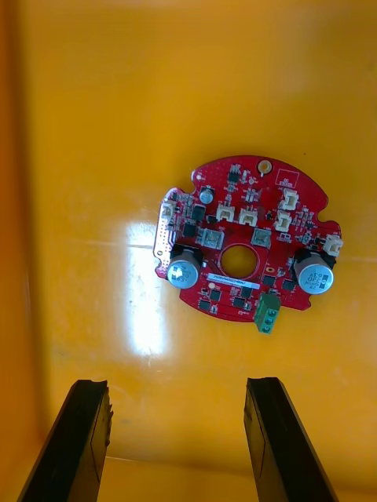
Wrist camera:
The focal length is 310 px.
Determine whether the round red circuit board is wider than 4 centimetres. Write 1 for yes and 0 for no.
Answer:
1
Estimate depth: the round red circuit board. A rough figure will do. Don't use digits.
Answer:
Fifteen centimetres.
